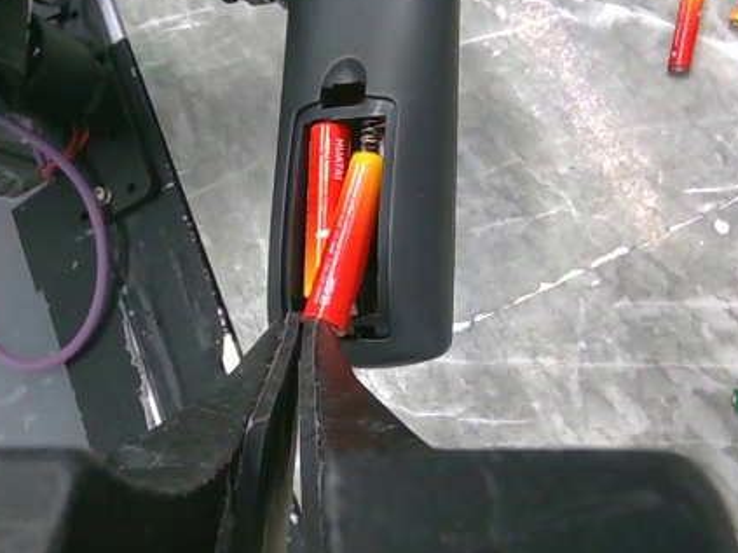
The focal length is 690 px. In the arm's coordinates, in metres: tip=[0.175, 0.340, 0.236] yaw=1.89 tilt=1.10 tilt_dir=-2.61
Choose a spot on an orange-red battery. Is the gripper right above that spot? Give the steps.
Orange-red battery: pixel (341, 271)
Spot straight below the gripper: (486, 356)
Gap right in the picture ~ 0.007 m, after correcting for the viewing angle (in raw pixels, the point is left of the landing spot)
Gap up in the picture ~ 0.014 m
Picture right, in the arm's axes = (cos(yaw), sin(yaw)) = (cos(1.89), sin(1.89)) = (-0.314, 0.949)
Picture up, in the arm's axes = (-sin(yaw), cos(yaw)) = (-0.949, -0.314)
Move = gap right * picture right + gap up * picture up = 0.007 * (-0.314, 0.949) + 0.014 * (-0.949, -0.314) = (-0.015, 0.002) m
New position = tip + move = (0.175, 0.340) + (-0.015, 0.002) = (0.160, 0.342) m
Distance to move = sqrt((-0.015)**2 + 0.002**2) = 0.015 m
Lined up (within 0.02 m)? 0.015 < 0.02, so yes
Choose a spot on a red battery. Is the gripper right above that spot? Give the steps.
Red battery: pixel (690, 9)
Spot straight below the gripper: (486, 356)
Gap right in the picture ~ 0.107 m
Gap up in the picture ~ 0.164 m
Picture right, in the arm's axes = (cos(yaw), sin(yaw)) = (cos(1.89), sin(1.89)) = (-0.314, 0.949)
Picture up, in the arm's axes = (-sin(yaw), cos(yaw)) = (-0.949, -0.314)
Move = gap right * picture right + gap up * picture up = 0.107 * (-0.314, 0.949) + 0.164 * (-0.949, -0.314) = (-0.189, 0.050) m
New position = tip + move = (0.175, 0.340) + (-0.189, 0.050) = (-0.014, 0.390) m
Distance to move = sqrt((-0.189)**2 + 0.050**2) = 0.196 m
Lined up (within 0.02 m)? 0.196 >= 0.02, so no
